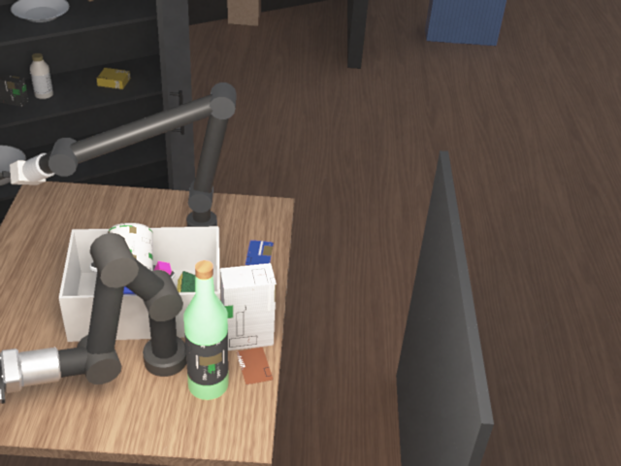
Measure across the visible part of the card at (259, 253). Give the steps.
Actual span ≈ 5.5 cm
Endpoints: (247, 251), (271, 255)
Apparent span = √((271 - 247)² + (255 - 251)²) = 24 px
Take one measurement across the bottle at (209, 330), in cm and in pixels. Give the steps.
Actual span ≈ 7.4 cm
Endpoints: (184, 330), (227, 330)
Apparent span = 227 - 184 = 43 px
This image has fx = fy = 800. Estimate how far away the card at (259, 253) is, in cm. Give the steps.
Depth = focal length × actual span / apparent span = 800 × 5.5 / 24 = 183.3 cm
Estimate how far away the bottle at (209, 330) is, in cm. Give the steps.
Depth = focal length × actual span / apparent span = 800 × 7.4 / 43 = 137.7 cm
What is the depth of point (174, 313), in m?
1.44
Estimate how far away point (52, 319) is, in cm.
162.3
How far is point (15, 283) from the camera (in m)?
1.69
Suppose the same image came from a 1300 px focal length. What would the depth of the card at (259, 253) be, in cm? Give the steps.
Depth = focal length × actual span / apparent span = 1300 × 5.5 / 24 = 297.9 cm
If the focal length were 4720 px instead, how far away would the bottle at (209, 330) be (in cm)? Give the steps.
Depth = focal length × actual span / apparent span = 4720 × 7.4 / 43 = 812.3 cm
